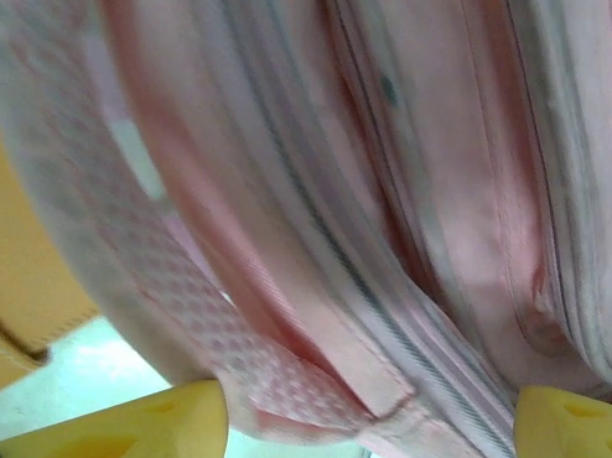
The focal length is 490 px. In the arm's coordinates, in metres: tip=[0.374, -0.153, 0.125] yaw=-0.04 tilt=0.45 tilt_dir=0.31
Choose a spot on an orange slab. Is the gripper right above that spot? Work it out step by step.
Orange slab: pixel (9, 276)
Where the gripper would land: (341, 366)
Gap right in the picture ≈ -0.076 m
Gap up in the picture ≈ 0.004 m
Picture right, in the arm's axes = (cos(yaw), sin(yaw)) = (cos(-0.04), sin(-0.04)) = (0.999, -0.040)
Picture up, in the arm's axes = (-sin(yaw), cos(yaw)) = (0.040, 0.999)
Move = gap right * picture right + gap up * picture up = -0.076 * (0.999, -0.040) + 0.004 * (0.040, 0.999) = (-0.076, 0.007) m
Target = tip + move = (0.374, -0.153) + (-0.076, 0.007) = (0.298, -0.146) m
Distance to move = sqrt((-0.076)^2 + 0.007^2) = 0.076 m
Lined up (within 0.02 m)? 0.076 >= 0.02, so no
